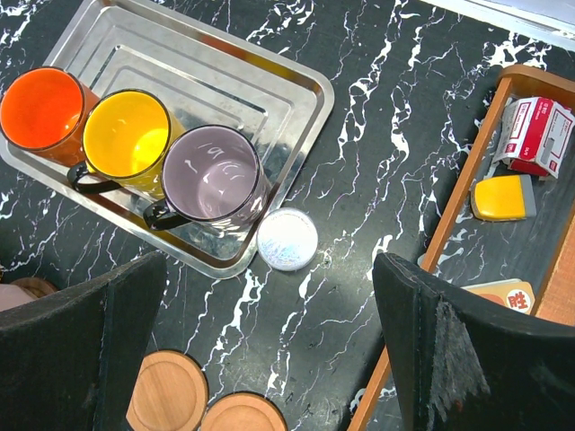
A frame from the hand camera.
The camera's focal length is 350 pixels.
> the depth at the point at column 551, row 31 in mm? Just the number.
398
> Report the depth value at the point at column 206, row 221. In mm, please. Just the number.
305
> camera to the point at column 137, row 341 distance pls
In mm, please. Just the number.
117
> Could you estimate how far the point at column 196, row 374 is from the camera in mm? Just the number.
361
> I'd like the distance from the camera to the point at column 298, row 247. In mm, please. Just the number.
326
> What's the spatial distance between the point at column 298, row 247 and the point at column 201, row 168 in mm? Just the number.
133
